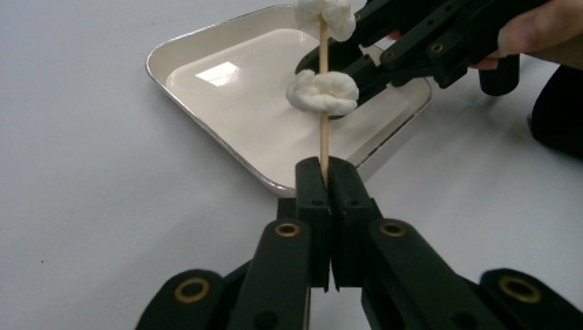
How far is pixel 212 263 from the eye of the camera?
133mm

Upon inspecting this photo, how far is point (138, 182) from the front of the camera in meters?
0.153

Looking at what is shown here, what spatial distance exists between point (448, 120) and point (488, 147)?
3.2cm

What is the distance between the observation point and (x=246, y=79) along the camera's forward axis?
21.2 centimetres

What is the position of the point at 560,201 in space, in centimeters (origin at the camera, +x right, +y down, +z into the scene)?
(16.6, 2.2, 18.3)

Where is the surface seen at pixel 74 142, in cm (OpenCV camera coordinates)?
(-11.9, -1.3, 16.3)

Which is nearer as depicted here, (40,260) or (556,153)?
(40,260)

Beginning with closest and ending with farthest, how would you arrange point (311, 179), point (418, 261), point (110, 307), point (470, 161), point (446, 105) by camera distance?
point (418, 261)
point (311, 179)
point (110, 307)
point (470, 161)
point (446, 105)

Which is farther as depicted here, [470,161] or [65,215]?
[470,161]

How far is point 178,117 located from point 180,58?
5.1cm

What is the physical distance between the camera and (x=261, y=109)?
0.195m

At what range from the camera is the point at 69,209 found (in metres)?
0.139

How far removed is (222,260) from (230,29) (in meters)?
0.173

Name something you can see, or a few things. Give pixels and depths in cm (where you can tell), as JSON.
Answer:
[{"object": "tray", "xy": [206, 47], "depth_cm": 21.8}, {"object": "wooden skewer", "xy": [323, 129]}]

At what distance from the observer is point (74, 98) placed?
0.182 meters

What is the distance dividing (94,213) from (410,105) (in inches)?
8.08

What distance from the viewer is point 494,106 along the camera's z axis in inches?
9.31

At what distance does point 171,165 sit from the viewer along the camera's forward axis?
0.161 meters
